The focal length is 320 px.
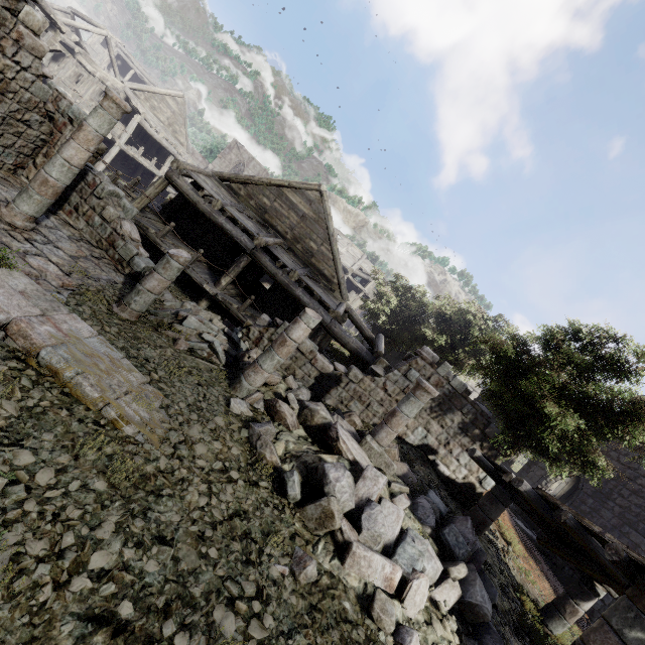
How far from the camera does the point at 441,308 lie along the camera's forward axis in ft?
79.2

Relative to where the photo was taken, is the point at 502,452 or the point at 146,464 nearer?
the point at 146,464

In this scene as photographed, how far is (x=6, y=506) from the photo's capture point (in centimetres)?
329

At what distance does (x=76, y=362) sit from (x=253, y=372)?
3.62m

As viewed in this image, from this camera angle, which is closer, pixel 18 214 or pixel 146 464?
pixel 146 464

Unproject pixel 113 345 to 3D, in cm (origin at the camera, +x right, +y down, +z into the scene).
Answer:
(-429, 46, 661)

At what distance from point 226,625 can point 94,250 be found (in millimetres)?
10426

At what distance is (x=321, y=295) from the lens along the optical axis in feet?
43.1

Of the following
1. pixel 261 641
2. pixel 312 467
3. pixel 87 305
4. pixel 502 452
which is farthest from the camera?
pixel 502 452

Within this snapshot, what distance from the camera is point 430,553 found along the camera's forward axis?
19.7ft

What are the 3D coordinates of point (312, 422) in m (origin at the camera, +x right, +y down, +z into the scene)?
(-0.24, 2.49, 8.02)

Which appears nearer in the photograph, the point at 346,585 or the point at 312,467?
the point at 346,585

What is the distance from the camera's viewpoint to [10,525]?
3.18 metres

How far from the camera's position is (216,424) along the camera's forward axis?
6.38 metres

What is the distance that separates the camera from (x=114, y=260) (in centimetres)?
1051

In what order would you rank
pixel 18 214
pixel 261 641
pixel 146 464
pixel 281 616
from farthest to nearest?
pixel 18 214, pixel 146 464, pixel 281 616, pixel 261 641

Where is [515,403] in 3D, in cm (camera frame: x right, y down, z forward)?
(607, 255, 1015)

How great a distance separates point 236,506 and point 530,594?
1067 centimetres

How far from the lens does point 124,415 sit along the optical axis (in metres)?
5.04

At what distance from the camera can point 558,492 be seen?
669 inches

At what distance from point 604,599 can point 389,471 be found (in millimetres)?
12885

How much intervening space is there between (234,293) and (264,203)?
460 cm

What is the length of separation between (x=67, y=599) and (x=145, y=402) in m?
2.98
